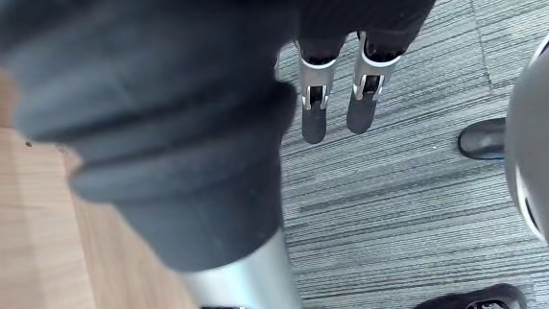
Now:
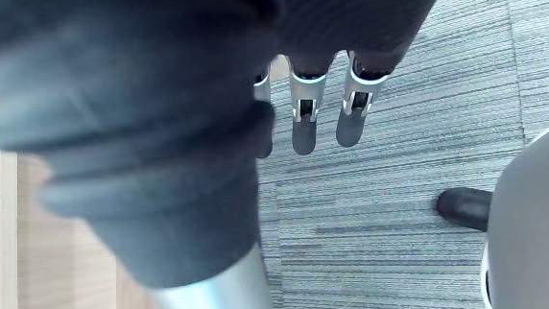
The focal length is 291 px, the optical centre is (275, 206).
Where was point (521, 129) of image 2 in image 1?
[486, 75]
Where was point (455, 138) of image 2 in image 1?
[424, 94]
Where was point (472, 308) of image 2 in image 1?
[462, 258]
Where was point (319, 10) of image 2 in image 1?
on the gripper
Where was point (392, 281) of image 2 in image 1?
[382, 246]
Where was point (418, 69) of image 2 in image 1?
hidden
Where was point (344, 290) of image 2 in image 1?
[336, 263]
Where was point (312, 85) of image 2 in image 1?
moved
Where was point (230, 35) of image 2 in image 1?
on the gripper
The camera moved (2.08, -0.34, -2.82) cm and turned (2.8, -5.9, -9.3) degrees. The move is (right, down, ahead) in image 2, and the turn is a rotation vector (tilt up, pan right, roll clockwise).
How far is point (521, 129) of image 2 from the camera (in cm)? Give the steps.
Same point in image 1: (486, 75)
Lens distortion: small
Corrected for the turn = (486, 75) rotated by (-2.8, 5.9, 9.3) degrees = (550, 121)
Shift in x = 550 - 521 = 29 px
Pixels from centre = 550 - 275 = 275 px
Depth = (focal length · move right - pixels from centre · move ahead) / shift = (291 · 2.08 - 275 · (-2.82)) / 29 = (605.28 - (-775.5)) / 29 = 1380.78 / 29 = 47.6 cm
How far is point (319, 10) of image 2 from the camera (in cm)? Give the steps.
Same point in image 1: it moves with the camera, so can't triangulate
Depth ≈ 5.4 cm
